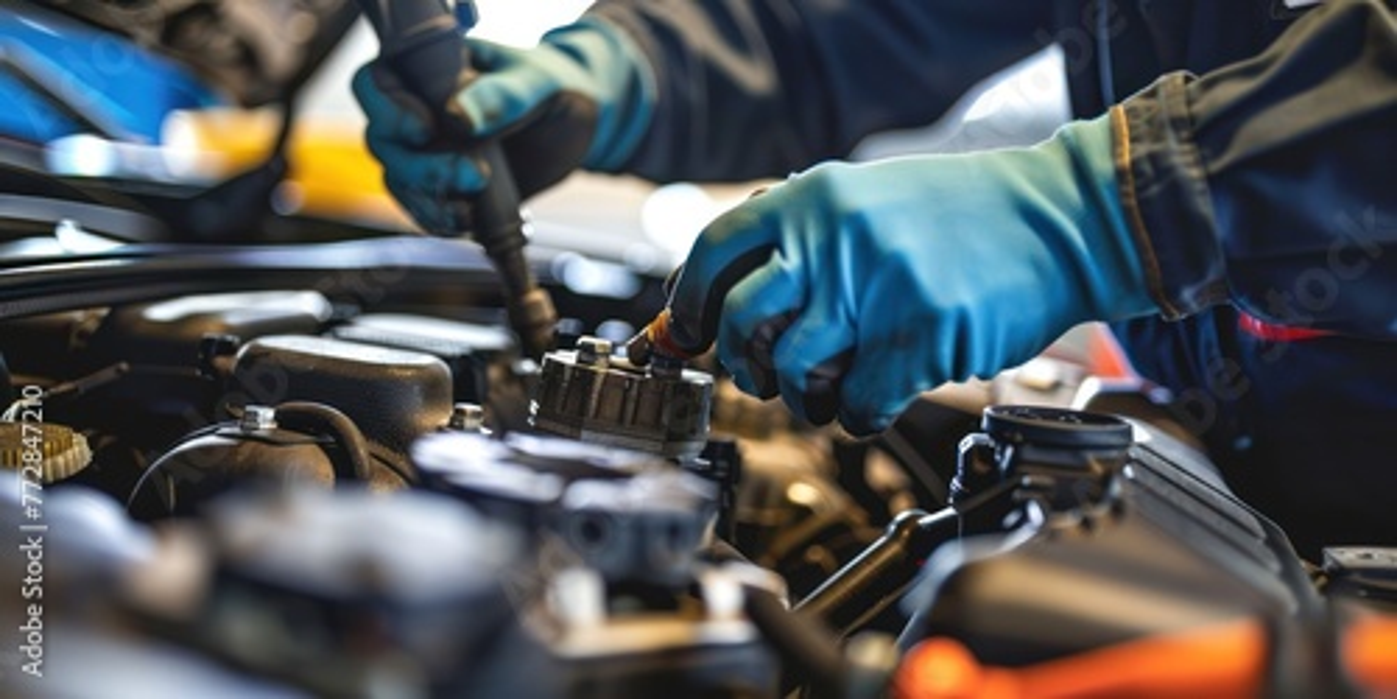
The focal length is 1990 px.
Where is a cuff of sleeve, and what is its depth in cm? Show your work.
Position in the image: (1169, 197)
Edges: (1146, 88), (1191, 311)
Span in pixels = sqrt((1191 - 1146)^2 + (311 - 88)^2) = 227 px
Real span: about 9.0 cm
Distance from the camera = focal length * real span / span in pixels = 1990 * 9.0 / 227 = 78.9 cm
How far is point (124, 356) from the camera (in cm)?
87.8
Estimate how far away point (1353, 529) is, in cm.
89.1
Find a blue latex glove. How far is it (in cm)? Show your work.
Position in the image: (909, 275)
Edges: (669, 331), (1121, 225)
Span in pixels = sqrt((1121 - 669)^2 + (331 - 225)^2) = 464 px
Real span: about 18.5 cm
Distance from the camera = focal length * real span / span in pixels = 1990 * 18.5 / 464 = 79.3 cm
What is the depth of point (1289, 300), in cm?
79.7
